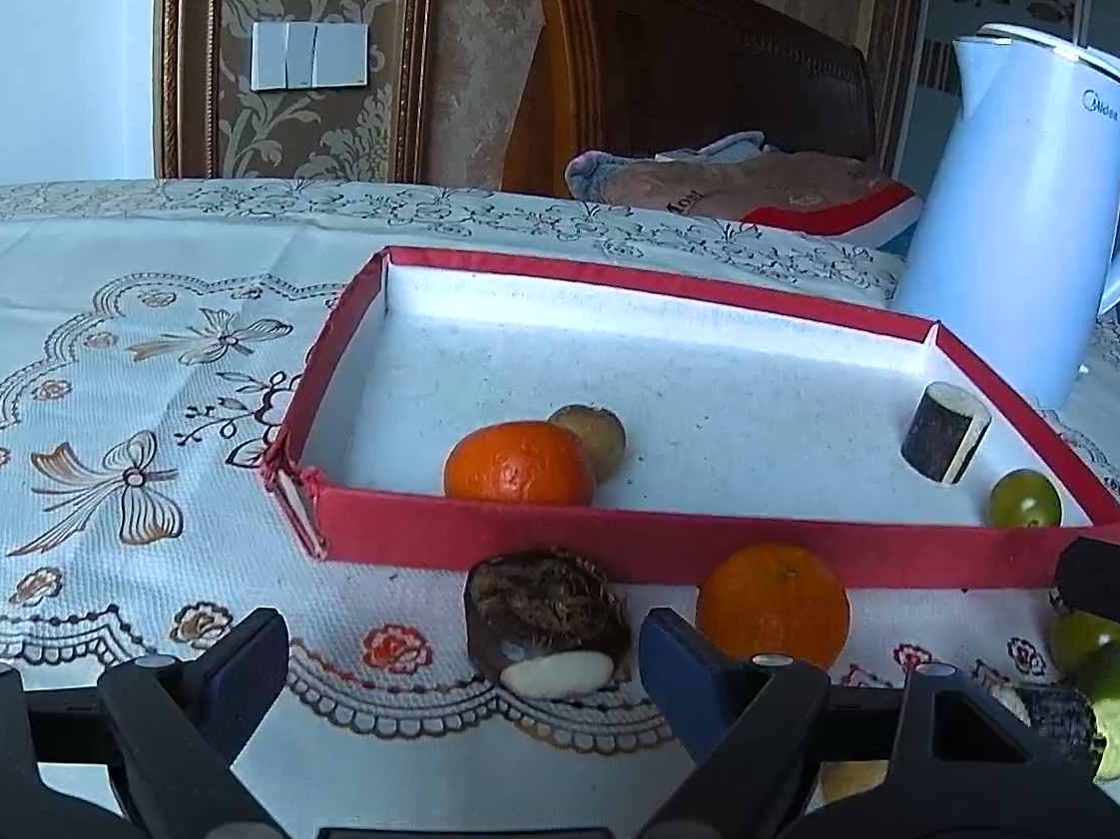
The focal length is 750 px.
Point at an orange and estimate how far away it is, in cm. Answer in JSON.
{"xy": [508, 460], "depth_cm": 20.2}
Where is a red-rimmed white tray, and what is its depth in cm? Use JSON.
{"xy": [763, 406], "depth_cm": 31.9}
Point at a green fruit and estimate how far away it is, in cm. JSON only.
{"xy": [1023, 496], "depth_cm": 23.1}
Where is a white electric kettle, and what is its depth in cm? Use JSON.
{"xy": [1012, 244], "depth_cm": 35.1}
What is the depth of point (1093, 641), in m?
0.172
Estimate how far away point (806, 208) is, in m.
1.216
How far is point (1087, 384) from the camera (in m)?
0.426
